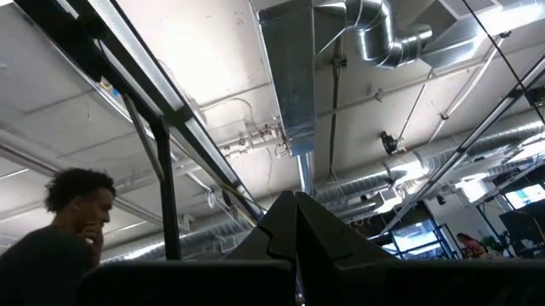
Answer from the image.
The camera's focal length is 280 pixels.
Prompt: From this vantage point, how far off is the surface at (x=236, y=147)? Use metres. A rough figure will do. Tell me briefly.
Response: Roughly 3.0 m.

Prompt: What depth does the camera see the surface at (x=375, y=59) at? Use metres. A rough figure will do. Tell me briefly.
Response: Roughly 2.1 m from the viewpoint.

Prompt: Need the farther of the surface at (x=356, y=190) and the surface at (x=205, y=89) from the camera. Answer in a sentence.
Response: The surface at (x=356, y=190) is more distant.

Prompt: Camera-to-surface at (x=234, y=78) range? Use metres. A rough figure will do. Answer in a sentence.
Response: It's 2.2 m away.

